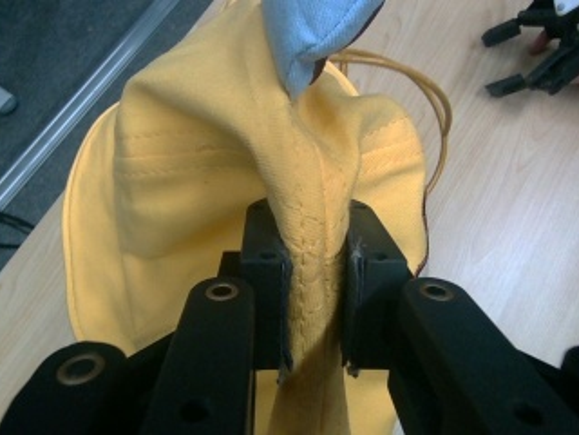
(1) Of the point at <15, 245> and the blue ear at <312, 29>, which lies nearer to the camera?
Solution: the blue ear at <312, 29>
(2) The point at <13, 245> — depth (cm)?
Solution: 110.7 cm
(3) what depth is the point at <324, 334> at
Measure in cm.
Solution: 8.9 cm
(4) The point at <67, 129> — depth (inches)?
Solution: 48.2 in
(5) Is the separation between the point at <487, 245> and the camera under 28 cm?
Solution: no
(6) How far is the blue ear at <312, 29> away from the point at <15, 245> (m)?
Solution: 1.312 m
